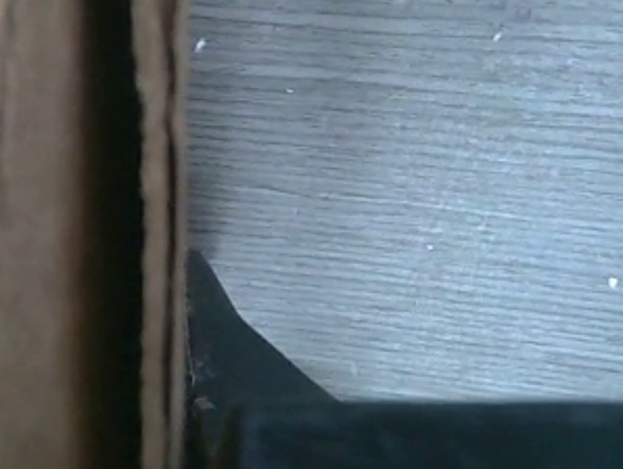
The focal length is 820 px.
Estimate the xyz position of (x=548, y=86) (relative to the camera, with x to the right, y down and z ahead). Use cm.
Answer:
(5.9, -3.8, 21.8)

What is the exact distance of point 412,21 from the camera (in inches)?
8.38

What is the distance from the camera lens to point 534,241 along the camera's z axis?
0.750ft

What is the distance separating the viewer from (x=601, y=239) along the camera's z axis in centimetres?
22.9

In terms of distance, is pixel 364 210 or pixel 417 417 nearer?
pixel 417 417

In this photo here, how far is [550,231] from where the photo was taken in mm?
228

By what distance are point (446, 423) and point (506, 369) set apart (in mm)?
208

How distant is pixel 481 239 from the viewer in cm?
22.8

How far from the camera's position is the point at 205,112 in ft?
0.710

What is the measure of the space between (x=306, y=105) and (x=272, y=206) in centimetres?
2.8

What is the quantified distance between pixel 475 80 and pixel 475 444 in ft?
0.626

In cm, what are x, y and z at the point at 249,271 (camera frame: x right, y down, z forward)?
(-1.7, 1.0, 22.8)

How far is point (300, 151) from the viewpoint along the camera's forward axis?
0.220 meters

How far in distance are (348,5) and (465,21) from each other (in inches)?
1.16

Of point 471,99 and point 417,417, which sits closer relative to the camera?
point 417,417

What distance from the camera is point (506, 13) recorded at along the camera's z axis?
0.700 ft

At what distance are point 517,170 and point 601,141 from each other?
22 mm

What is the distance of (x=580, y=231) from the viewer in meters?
0.228

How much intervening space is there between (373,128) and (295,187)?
0.025 m

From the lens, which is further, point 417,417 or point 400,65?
point 400,65

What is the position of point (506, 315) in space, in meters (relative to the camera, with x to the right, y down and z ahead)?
(0.051, 0.021, 0.233)
